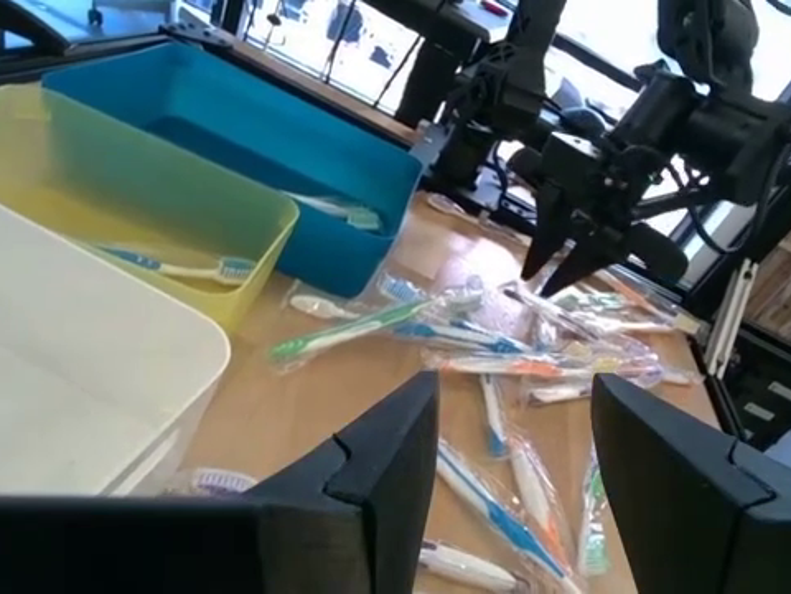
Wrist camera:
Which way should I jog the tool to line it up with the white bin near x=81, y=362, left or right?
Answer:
left
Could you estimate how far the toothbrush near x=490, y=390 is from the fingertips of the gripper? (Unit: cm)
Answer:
about 29.9 centimetres
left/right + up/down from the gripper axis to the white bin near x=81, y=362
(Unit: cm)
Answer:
left 19.9 centimetres; down 6.1 centimetres
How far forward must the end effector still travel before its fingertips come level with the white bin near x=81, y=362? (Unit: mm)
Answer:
about 137 millimetres
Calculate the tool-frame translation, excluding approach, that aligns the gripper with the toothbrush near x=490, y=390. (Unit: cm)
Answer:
right 0.8 centimetres; down 14.5 centimetres
